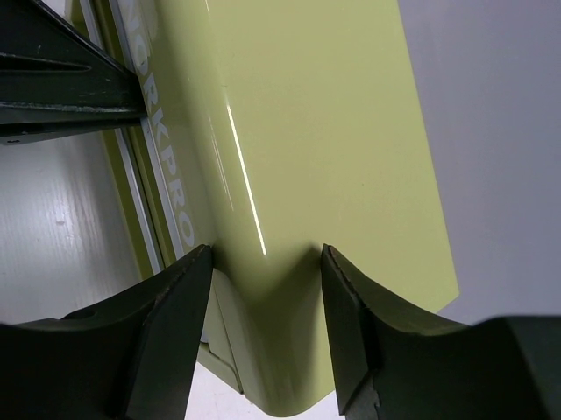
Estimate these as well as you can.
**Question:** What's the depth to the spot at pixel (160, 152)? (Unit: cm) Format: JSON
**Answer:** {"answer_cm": 16.7}

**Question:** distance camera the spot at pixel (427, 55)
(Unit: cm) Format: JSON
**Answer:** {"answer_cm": 39.4}

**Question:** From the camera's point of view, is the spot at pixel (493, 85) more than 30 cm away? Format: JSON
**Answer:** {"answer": true}

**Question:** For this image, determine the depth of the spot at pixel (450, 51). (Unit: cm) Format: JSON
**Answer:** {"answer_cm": 40.1}

